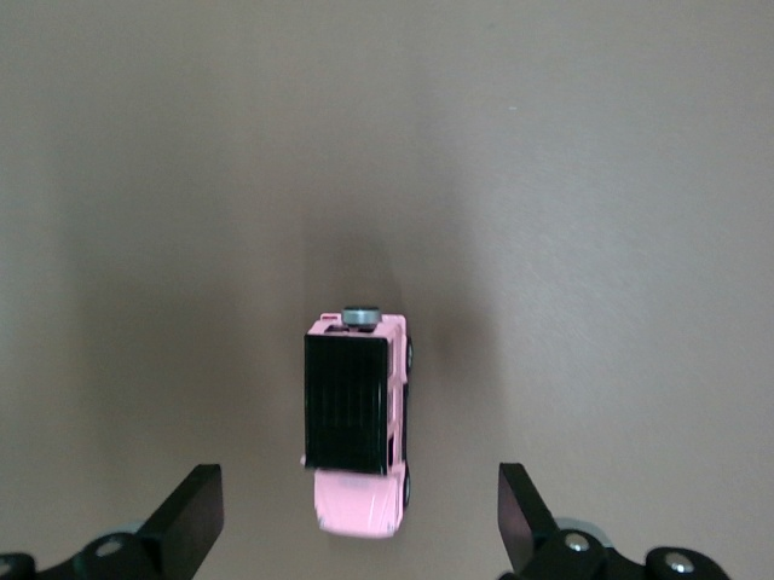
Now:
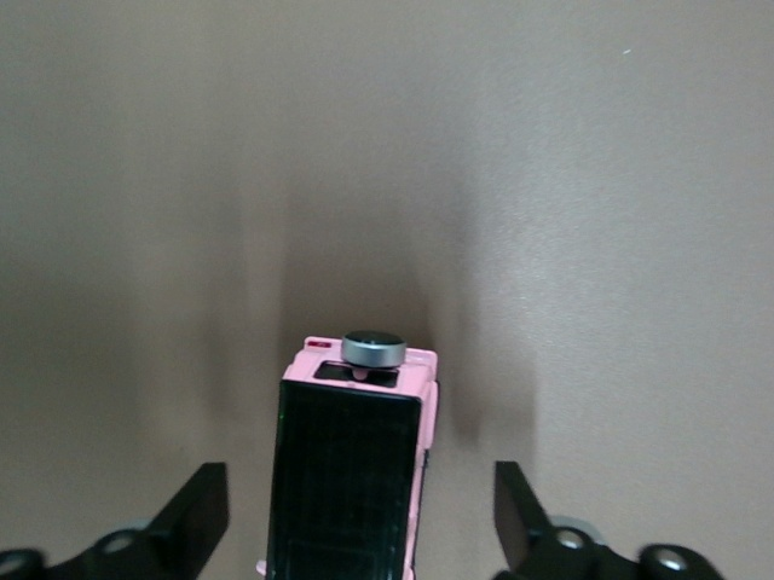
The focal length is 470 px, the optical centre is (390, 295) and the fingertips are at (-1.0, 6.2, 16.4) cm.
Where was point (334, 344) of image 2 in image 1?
[338, 317]
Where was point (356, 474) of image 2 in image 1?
[353, 387]
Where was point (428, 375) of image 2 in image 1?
[396, 327]
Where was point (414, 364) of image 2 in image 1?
[387, 322]
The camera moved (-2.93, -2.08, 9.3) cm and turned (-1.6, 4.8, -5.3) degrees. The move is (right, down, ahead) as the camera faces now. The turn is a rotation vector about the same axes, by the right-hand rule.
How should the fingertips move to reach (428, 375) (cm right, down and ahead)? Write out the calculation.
In image 1: (396, 327)
Lens distortion: small
Corrected for the turn = (396, 327) rotated by (1.6, -4.8, 5.3) degrees = (354, 313)
Shift in x = 354 - 428 = -74 px
Pixels from centre = 354 - 390 = -36 px
Depth = (focal length × move right - pixels from centre × move ahead) / shift = (470 × (-2.93) - (-36) × 9.3) / (-74) = (-1377.1 - (-334.8)) / (-74) = -1042.3 / (-74) = 14.1 cm
Right of the camera = (x - centre x) × depth / focal length = (428 - 390) × 14.1 / 470 = 1.1 cm
Down from the camera = (y - centre y) × depth / focal length = (375 - 295) × 14.1 / 470 = 2.4 cm
From the fingertips = (right, down, depth) - fingertips = (1.1, 2.4, 14.1) - (-1.0, 6.2, 16.4) = (2.1, -3.8, -2.3) cm
If I closed now, would that point be between the fingertips? no
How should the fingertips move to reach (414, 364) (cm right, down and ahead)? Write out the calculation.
In image 1: (387, 322)
Lens distortion: small
Corrected for the turn = (387, 322) rotated by (1.6, -4.8, 5.3) degrees = (346, 307)
Shift in x = 346 - 414 = -68 px
Pixels from centre = 346 - 390 = -44 px
Depth = (focal length × move right - pixels from centre × move ahead) / shift = (470 × (-2.93) - (-44) × 9.3) / (-68) = (-1377.1 - (-409.2)) / (-68) = -967.9 / (-68) = 14.2 cm
Right of the camera = (x - centre x) × depth / focal length = (414 - 390) × 14.2 / 470 = 0.7 cm
Down from the camera = (y - centre y) × depth / focal length = (364 - 295) × 14.2 / 470 = 2.1 cm
From the fingertips = (right, down, depth) - fingertips = (0.7, 2.1, 14.2) - (-1.0, 6.2, 16.4) = (1.7, -4.1, -2.2) cm
If I closed now, would that point be between the fingertips? no
